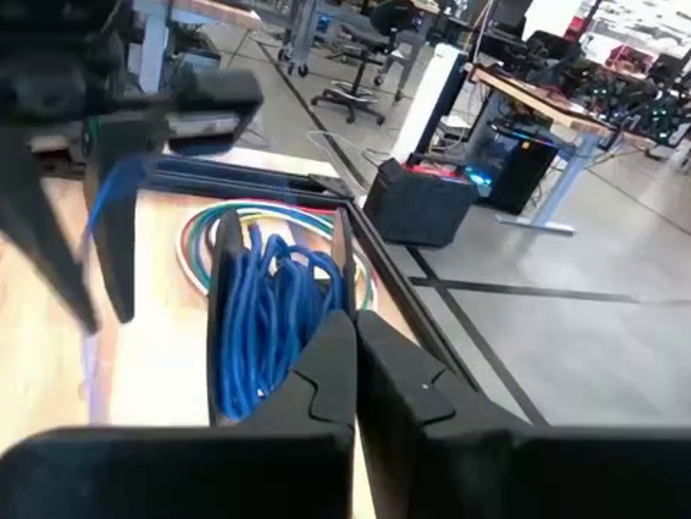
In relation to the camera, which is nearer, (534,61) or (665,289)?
(665,289)

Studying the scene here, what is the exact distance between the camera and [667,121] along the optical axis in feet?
9.851

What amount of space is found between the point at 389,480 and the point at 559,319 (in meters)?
2.451

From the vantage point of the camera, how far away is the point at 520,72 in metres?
3.513

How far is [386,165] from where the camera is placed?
7.259 ft

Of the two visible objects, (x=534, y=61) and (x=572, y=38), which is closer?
(x=534, y=61)

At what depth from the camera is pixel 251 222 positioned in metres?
0.594

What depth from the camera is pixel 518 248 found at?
283.6cm

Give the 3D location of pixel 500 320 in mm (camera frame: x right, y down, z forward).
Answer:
(675, 270, 2105)

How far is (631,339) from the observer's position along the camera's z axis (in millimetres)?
2367

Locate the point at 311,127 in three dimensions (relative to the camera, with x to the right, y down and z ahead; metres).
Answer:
(-0.259, -0.977, 3.424)

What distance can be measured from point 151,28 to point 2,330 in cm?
185.0

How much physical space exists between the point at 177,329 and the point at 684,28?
5009 mm

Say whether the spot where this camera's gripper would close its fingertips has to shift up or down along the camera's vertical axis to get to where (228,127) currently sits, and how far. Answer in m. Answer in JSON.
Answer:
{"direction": "up", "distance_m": 0.084}

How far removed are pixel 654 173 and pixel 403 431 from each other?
6.541 m

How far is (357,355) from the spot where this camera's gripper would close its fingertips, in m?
0.023

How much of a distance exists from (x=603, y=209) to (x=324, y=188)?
4052 mm

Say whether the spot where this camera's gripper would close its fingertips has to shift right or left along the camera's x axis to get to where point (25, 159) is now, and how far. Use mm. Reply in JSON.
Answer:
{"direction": "left", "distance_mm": 116}

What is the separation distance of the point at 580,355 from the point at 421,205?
0.959 metres

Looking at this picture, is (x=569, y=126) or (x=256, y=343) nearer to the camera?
(x=256, y=343)

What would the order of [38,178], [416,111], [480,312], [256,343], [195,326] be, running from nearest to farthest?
[256,343] < [38,178] < [195,326] < [480,312] < [416,111]

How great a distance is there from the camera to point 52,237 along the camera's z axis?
0.161 m

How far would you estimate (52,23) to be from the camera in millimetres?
161

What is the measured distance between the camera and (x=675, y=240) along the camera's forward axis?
398.0 centimetres

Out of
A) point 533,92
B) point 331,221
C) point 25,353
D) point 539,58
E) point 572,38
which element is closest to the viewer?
point 25,353

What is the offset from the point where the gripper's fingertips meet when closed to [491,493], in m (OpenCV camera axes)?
(0.012, 0.004, -0.066)

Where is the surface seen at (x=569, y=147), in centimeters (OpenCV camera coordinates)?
(140.6, -70.6, 303.8)
